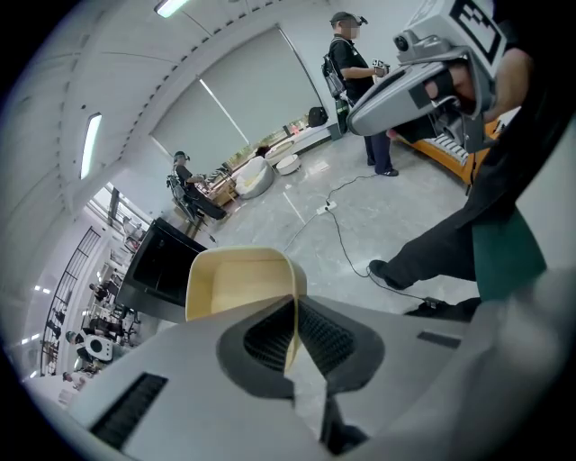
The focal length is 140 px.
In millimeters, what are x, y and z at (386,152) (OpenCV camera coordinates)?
(1085, -867, 1213)

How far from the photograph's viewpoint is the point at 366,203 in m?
1.326

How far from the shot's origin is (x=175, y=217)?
3.563 m

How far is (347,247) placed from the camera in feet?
3.851

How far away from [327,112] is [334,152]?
997 millimetres

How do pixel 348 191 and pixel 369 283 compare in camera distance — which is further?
pixel 348 191

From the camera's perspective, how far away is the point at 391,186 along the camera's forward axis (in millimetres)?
1273

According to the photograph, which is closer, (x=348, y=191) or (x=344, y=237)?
(x=344, y=237)

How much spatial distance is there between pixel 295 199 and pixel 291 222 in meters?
0.444

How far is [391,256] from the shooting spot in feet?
3.042

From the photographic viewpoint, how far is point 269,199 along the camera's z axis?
7.747 ft

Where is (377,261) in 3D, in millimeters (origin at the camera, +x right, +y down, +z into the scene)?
(672, 243, 921)

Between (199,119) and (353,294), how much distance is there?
4.110 m

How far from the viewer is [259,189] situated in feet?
8.508

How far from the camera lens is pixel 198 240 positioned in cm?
301.2

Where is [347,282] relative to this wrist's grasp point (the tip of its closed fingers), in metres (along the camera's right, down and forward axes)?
(0.458, 0.367, 0.892)

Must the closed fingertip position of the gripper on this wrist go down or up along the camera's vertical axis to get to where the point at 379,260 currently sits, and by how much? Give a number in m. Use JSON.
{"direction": "down", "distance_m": 0.183}

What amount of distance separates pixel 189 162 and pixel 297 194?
3.088 m

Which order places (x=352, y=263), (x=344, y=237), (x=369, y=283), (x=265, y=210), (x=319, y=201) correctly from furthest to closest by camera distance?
(x=265, y=210) > (x=319, y=201) > (x=344, y=237) > (x=352, y=263) > (x=369, y=283)

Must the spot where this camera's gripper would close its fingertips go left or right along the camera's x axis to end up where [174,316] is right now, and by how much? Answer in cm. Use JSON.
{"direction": "left", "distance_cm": 69.2}

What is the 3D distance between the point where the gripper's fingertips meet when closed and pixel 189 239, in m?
0.940

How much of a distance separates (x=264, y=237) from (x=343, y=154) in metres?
1.934

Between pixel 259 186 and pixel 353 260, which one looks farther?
pixel 259 186

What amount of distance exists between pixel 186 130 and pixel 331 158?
334.1cm

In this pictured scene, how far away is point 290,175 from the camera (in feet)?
8.329

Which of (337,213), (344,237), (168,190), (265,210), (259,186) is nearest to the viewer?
(344,237)

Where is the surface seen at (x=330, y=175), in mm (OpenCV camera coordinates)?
(620, -826, 1922)
